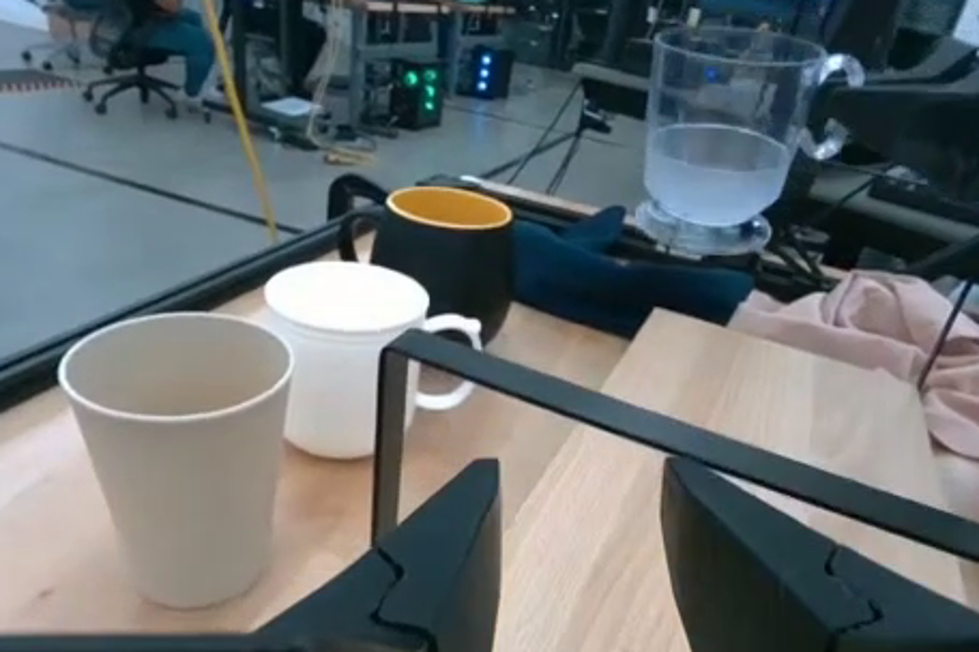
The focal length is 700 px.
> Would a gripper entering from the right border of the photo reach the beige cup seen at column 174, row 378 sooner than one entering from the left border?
No
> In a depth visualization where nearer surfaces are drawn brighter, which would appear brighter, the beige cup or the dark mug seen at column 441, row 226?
The beige cup
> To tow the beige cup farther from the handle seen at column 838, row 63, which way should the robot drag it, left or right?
Left
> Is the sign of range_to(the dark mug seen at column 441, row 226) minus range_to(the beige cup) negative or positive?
Positive
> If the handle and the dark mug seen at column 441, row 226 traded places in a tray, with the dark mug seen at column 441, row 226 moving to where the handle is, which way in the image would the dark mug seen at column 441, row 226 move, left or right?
Right
